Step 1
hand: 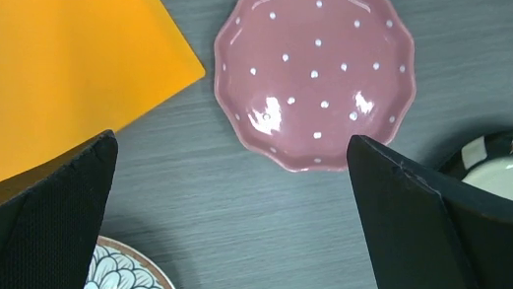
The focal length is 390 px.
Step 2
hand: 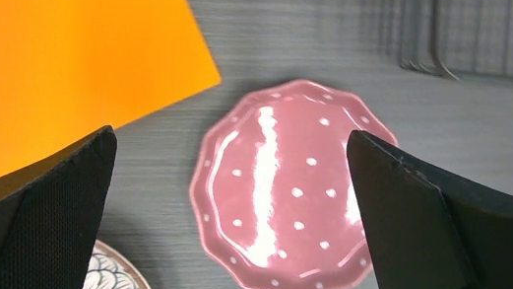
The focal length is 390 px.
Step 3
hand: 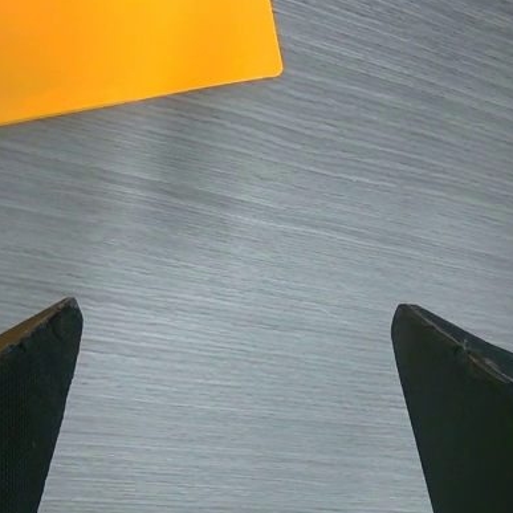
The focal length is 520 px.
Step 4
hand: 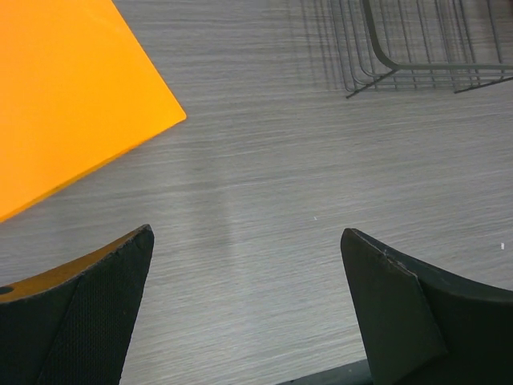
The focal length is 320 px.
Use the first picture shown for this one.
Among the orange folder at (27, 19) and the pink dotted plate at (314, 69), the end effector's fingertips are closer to the pink dotted plate.
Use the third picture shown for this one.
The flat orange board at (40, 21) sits 193 mm from the gripper's fingertips.
